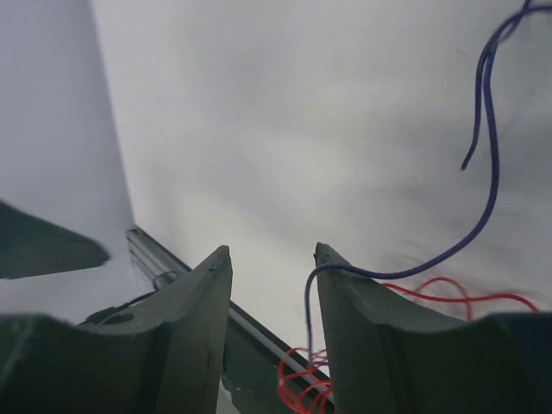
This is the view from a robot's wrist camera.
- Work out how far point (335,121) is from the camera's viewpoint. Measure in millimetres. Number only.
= 198
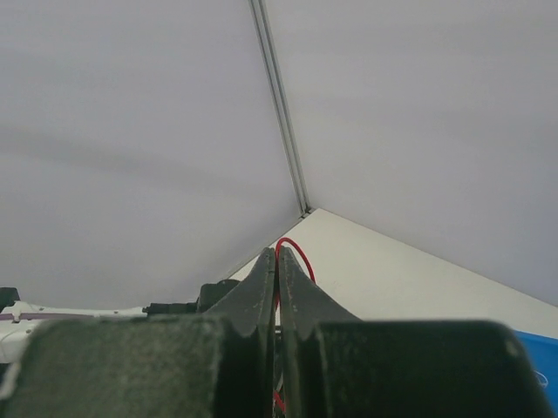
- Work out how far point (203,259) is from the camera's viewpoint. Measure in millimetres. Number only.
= 1020
